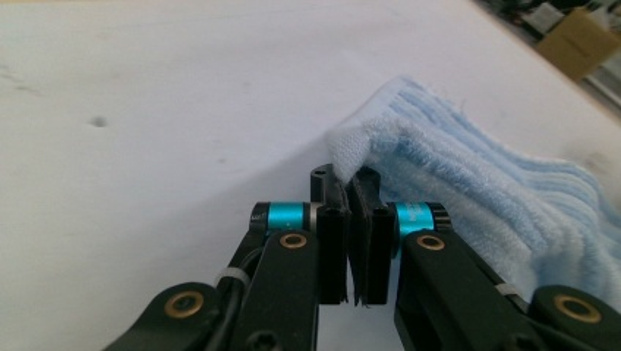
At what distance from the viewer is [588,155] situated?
318 millimetres

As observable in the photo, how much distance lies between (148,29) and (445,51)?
0.287 meters

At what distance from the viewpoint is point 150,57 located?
0.183m

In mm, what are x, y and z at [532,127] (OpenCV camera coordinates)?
(218, -47, 311)

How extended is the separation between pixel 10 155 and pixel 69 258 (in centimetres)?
5.2

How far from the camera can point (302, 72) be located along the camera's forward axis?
8.93 inches

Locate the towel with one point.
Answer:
[469, 190]

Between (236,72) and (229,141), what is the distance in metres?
0.058

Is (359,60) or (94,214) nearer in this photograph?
(94,214)

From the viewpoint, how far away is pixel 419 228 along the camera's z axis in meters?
0.081

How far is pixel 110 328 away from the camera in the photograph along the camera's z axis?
10.7 centimetres

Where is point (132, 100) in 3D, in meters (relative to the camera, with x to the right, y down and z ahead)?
(-0.092, -0.039, 0.163)

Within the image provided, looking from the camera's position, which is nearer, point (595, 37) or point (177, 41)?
point (177, 41)

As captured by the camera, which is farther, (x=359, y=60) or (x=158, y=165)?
(x=359, y=60)

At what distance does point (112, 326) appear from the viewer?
107mm

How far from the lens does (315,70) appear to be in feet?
0.769

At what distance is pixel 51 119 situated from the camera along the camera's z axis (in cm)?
14.1

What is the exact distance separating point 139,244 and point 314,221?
8.1cm
